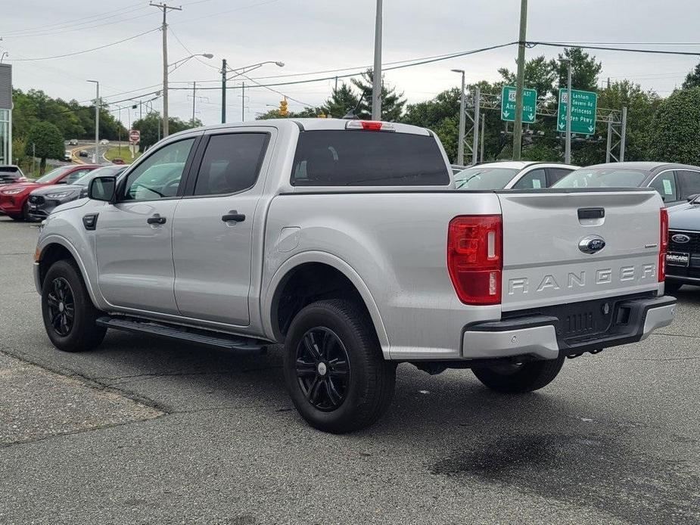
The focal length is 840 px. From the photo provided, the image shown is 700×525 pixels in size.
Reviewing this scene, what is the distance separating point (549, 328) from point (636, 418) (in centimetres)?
143

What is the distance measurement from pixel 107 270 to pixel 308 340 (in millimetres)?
2332

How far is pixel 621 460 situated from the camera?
455 centimetres

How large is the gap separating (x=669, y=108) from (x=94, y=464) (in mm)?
43408

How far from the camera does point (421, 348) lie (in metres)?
4.44

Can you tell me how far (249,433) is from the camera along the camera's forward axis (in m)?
4.93

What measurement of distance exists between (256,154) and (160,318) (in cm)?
151

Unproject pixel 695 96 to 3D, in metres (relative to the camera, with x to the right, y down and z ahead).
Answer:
(17.11, -8.22, 41.62)

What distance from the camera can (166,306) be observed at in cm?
610

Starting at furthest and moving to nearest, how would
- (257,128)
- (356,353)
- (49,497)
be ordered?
(257,128)
(356,353)
(49,497)

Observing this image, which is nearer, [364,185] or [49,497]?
[49,497]

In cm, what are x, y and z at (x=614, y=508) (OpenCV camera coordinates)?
(120, 112, 384)

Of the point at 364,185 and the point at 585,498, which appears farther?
the point at 364,185

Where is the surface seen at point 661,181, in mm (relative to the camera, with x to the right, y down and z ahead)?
(4242, -1096, 11445)

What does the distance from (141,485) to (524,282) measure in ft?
7.13

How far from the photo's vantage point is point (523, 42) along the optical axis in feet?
87.9

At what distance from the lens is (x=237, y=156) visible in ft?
19.0

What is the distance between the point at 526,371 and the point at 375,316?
1.65 meters

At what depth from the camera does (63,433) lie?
16.0 ft

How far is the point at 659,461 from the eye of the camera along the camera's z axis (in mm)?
4523

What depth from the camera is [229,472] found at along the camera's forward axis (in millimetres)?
4250

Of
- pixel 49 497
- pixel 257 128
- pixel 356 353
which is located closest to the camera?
pixel 49 497

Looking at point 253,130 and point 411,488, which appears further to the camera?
point 253,130
